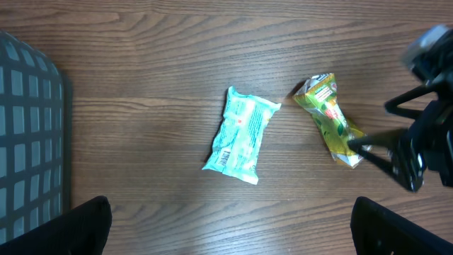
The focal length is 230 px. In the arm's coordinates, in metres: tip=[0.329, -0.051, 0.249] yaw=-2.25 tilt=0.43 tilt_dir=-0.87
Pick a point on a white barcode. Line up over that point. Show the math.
White barcode: at (225, 153)
Where the gripper would land: (211, 145)
Error right in the image ≈ 0.020 m
Error up in the image ≈ -0.010 m
Image right, in the arm's axes = (cos(yaw), sin(yaw)) = (cos(-2.25), sin(-2.25)) = (-0.628, -0.778)
Image up, in the arm's axes = (-sin(yaw), cos(yaw)) = (0.778, -0.628)
Move = error right × image right + error up × image up = 0.020 × (-0.628, -0.778) + (-0.010) × (0.778, -0.628) = (-0.020, -0.009) m
Goal = tip + move = (0.329, -0.051) + (-0.020, -0.009) = (0.309, -0.060) m
Distance to move = √((-0.020)² + (-0.009)²) = 0.022 m
Lined up before the move (within 0.02 m)? 0.022 ≥ 0.02, so no
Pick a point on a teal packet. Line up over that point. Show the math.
Teal packet: at (249, 112)
Where the gripper would land: (211, 145)
Error right in the image ≈ 0.052 m
Error up in the image ≈ 0.048 m
Image right, in the arm's axes = (cos(yaw), sin(yaw)) = (cos(-2.25), sin(-2.25)) = (-0.628, -0.778)
Image up, in the arm's axes = (-sin(yaw), cos(yaw)) = (0.778, -0.628)
Move = error right × image right + error up × image up = 0.052 × (-0.628, -0.778) + 0.048 × (0.778, -0.628) = (0.005, -0.071) m
Goal = tip + move = (0.329, -0.051) + (0.005, -0.071) = (0.334, -0.122) m
Distance to move = √(0.005² + (-0.071)²) = 0.071 m
Lined up before the move (within 0.02 m)? 0.071 ≥ 0.02, so no
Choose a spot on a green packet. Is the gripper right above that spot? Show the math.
Green packet: at (315, 96)
Where the gripper would land: (211, 145)
Error right in the image ≈ 0.131 m
Error up in the image ≈ 0.069 m
Image right, in the arm's axes = (cos(yaw), sin(yaw)) = (cos(-2.25), sin(-2.25)) = (-0.628, -0.778)
Image up, in the arm's axes = (-sin(yaw), cos(yaw)) = (0.778, -0.628)
Move = error right × image right + error up × image up = 0.131 × (-0.628, -0.778) + 0.069 × (0.778, -0.628) = (-0.029, -0.145) m
Goal = tip + move = (0.329, -0.051) + (-0.029, -0.145) = (0.300, -0.196) m
Distance to move = √((-0.029)² + (-0.145)²) = 0.148 m
Lined up (within 0.02 m)? 0.148 ≥ 0.02, so no
